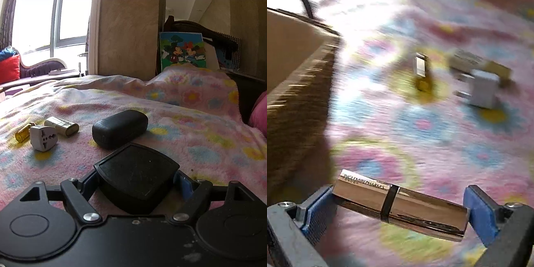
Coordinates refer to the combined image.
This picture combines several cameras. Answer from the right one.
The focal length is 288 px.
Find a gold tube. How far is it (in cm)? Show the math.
Location: (402, 204)
Edges: (394, 224), (406, 188)
Size in pixels = sqrt((406 - 394)^2 + (224 - 188)^2) = 38 px
Actual size ≈ 1.8 cm
Distance from the camera = focal length * actual size / size in pixels = 288 * 1.8 / 38 = 13.6 cm
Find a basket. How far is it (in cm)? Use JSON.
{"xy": [277, 119], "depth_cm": 16.4}
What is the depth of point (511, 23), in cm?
48.1
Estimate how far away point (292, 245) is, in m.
0.073
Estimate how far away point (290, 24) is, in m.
0.228
